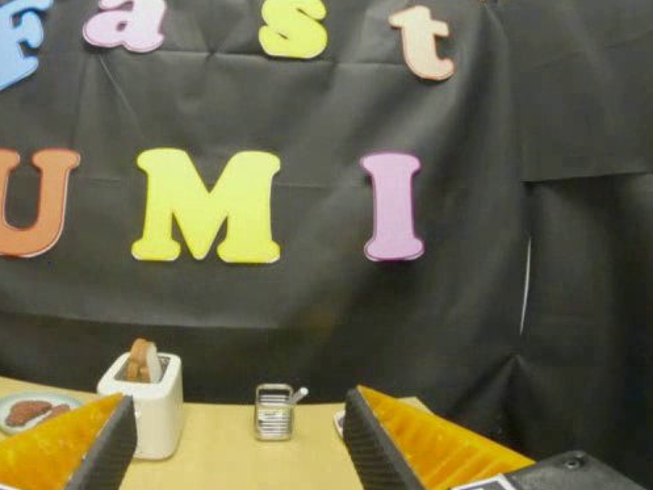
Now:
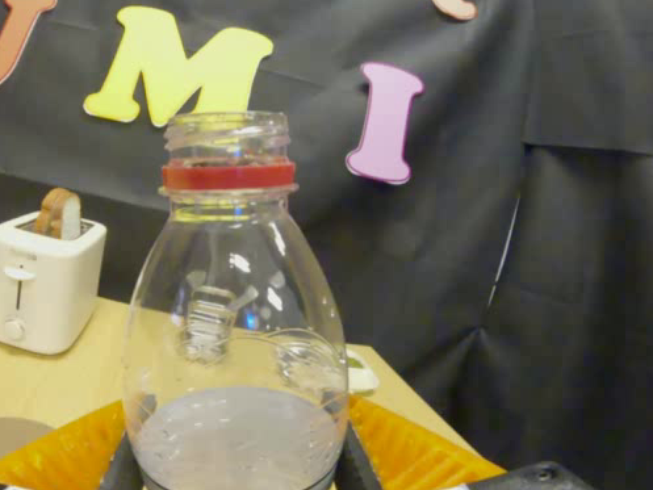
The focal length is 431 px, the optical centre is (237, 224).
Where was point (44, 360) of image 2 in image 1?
[159, 463]
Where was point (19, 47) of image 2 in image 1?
[60, 208]
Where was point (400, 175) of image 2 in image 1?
[414, 250]
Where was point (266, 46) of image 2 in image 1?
[273, 163]
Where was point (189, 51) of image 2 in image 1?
[209, 185]
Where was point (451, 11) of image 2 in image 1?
[430, 74]
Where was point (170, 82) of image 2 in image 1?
[199, 217]
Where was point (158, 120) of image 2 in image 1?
[198, 253]
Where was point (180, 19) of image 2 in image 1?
[193, 153]
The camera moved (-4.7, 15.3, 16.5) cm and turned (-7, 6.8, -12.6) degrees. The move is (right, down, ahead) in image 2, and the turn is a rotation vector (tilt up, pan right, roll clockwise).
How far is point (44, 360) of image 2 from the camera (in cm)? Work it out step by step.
Match in image 1: (159, 463)
Lens distortion: too large to triangulate
Depth by eye ≈ 48.4 cm
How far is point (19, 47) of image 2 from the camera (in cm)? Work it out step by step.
Match in image 1: (60, 208)
Lens distortion: too large to triangulate
Depth by eye ≈ 79.2 cm
